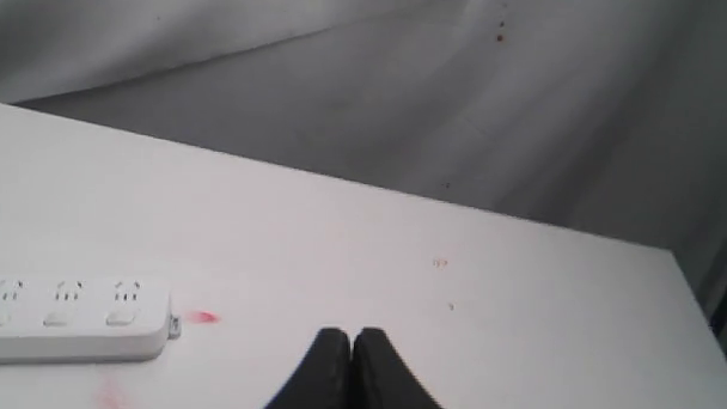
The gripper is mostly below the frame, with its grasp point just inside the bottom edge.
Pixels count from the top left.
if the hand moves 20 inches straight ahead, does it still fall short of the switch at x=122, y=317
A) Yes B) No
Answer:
B
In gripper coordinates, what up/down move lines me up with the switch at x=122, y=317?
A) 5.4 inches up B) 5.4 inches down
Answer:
B
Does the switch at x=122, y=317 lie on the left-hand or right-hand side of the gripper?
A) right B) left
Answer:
B
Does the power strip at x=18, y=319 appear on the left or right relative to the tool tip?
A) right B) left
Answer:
B
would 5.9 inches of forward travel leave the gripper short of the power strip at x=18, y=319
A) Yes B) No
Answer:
A
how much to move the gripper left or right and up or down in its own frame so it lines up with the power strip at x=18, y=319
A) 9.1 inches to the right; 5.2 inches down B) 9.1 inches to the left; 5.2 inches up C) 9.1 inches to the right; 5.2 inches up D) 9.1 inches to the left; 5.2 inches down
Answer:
D
